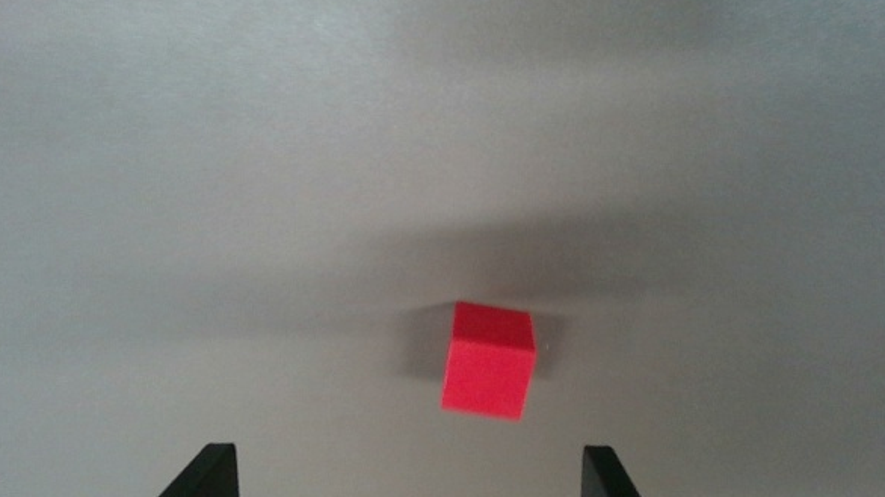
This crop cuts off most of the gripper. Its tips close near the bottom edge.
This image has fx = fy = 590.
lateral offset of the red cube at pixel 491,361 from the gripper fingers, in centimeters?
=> 2.8 centimeters right.
